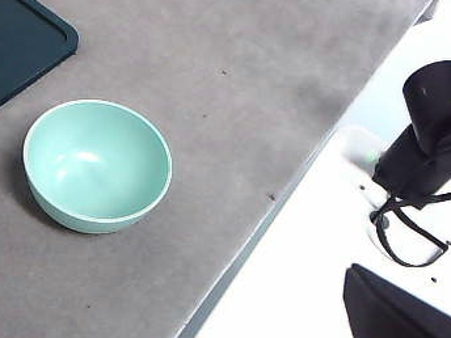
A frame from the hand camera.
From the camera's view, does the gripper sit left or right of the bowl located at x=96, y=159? Right
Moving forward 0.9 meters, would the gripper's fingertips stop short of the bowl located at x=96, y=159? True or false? False
